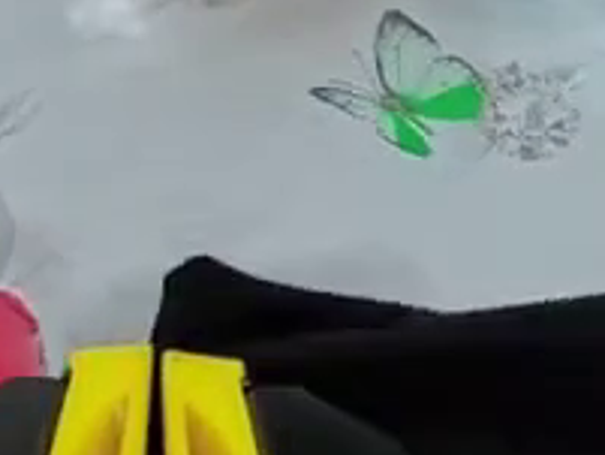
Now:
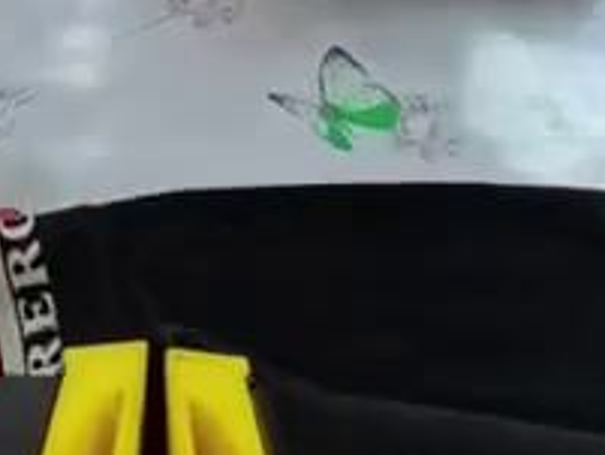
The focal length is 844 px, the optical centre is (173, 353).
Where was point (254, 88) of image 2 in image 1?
[293, 84]
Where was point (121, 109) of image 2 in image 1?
[125, 138]
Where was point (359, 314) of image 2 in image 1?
[457, 387]
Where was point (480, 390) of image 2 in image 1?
out of view
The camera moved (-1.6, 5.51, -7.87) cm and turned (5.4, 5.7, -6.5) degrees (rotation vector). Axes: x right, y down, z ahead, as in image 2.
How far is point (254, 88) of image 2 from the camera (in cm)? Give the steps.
In image 1: (293, 84)
Lens distortion: too large to triangulate
Depth by eye: about 35.6 cm
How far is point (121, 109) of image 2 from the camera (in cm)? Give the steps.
In image 1: (125, 138)
Lens distortion: small
With the camera's turn undone = (125, 138) rotated by (-5.4, -5.7, 6.5) degrees = (62, 211)
Shift in y = 211 - 109 = 102 px
Pixels from centre = 211 - 353 = -142 px
Depth = (focal length * move down - pixels from centre * move ahead) / shift = (844 * 5.51 - (-142) * (-7.87)) / 102 = (4650.44 - 1117.54) / 102 = 3532.9 / 102 = 34.6 cm
